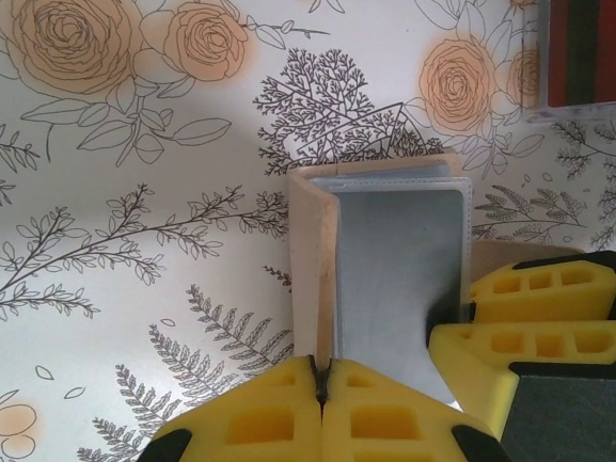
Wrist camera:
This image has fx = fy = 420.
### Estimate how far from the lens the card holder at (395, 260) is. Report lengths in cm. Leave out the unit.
15

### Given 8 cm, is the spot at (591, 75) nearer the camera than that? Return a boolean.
False

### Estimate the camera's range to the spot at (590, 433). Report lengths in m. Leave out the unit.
0.12

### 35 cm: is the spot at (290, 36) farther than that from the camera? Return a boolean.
False

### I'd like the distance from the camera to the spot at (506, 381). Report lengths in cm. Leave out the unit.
12

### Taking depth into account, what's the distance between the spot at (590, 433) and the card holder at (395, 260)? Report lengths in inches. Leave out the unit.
3

